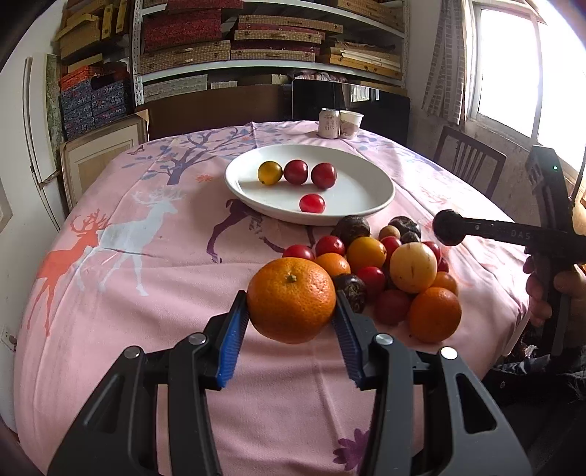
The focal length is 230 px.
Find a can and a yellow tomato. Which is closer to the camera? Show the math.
Can: at (329, 124), depth ≈ 59.8 cm
Yellow tomato: at (270, 172), depth ≈ 32.4 cm
Comparison: 32.4 < 59.8
Closer to the camera: yellow tomato
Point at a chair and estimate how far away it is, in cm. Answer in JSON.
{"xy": [469, 157], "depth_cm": 73.6}
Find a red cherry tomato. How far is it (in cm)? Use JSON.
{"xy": [312, 203], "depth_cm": 26.7}
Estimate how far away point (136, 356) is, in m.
0.059
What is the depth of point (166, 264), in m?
0.214
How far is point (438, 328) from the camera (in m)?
0.134
